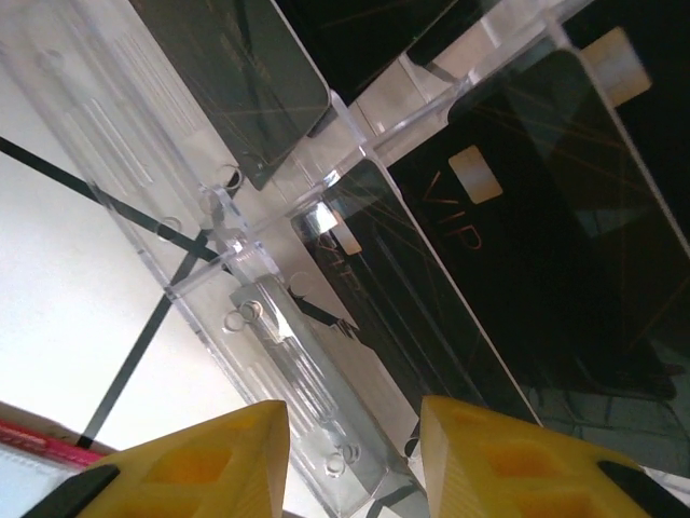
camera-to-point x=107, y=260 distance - 134 millimetres
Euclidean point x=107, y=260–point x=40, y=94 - 55 millimetres
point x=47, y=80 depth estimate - 131 millimetres
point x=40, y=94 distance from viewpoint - 131 millimetres
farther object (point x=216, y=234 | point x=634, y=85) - Point x=216, y=234
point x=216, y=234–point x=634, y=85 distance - 117 millimetres
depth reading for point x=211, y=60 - 97 millimetres
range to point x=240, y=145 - 111 millimetres
